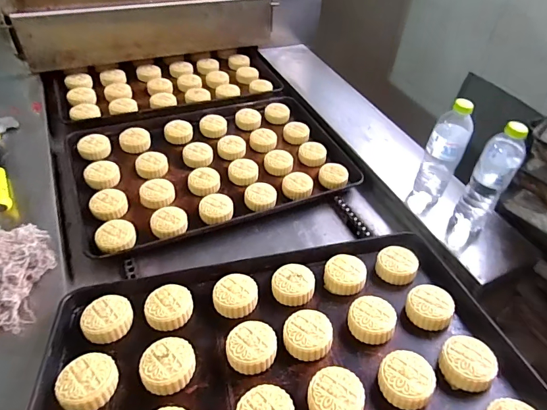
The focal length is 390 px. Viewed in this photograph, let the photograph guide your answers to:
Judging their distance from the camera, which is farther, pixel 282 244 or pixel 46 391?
pixel 282 244

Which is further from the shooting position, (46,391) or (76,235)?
(76,235)

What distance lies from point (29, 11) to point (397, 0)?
1.44 m

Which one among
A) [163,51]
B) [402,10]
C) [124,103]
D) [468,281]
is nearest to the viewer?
[468,281]

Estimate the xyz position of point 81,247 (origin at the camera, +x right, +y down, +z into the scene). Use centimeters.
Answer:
(-34.9, 7.8, 73.3)

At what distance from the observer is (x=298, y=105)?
1.08 metres

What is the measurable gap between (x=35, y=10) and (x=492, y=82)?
1.40 m

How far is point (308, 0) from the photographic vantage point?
4.236 ft

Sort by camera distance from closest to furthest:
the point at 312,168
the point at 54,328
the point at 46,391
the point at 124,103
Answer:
the point at 46,391 < the point at 54,328 < the point at 312,168 < the point at 124,103

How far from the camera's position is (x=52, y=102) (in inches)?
40.67

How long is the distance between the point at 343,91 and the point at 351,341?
82.7 cm

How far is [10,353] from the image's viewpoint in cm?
57.5

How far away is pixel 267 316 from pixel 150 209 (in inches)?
14.15

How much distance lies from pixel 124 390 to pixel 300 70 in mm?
1059

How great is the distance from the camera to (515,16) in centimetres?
121.7

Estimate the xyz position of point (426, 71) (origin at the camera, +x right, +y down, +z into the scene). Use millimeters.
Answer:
(653, -569, 1622)

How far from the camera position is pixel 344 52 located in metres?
1.95

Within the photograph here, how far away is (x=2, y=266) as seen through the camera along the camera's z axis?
0.61 metres

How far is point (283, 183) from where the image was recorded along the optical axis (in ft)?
2.85

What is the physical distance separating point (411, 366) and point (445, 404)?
0.06 metres

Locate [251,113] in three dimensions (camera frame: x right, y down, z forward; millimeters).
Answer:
(-58, -245, 1047)

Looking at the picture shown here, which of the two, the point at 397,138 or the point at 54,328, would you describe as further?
the point at 397,138

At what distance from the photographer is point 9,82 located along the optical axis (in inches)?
43.98
